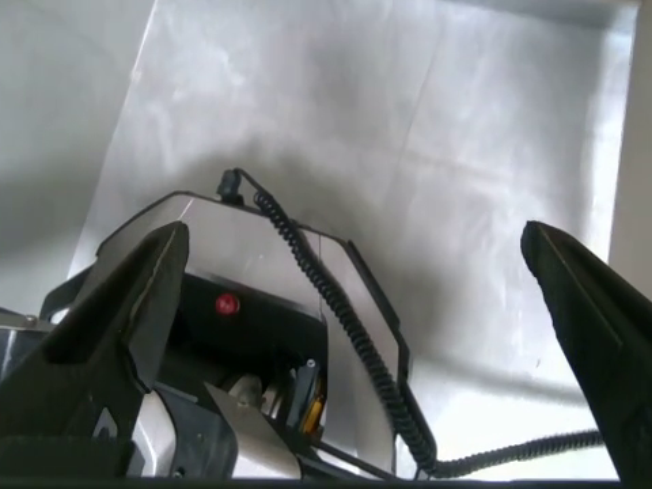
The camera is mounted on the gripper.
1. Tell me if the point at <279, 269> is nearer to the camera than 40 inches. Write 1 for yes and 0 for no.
1
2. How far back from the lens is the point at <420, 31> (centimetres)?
about 78.4 centimetres
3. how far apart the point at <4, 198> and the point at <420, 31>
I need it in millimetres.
about 758 millimetres
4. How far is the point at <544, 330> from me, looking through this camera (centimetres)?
about 69.8 centimetres
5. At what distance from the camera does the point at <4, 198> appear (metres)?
about 0.723 metres
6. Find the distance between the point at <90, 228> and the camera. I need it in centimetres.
about 88.9 centimetres
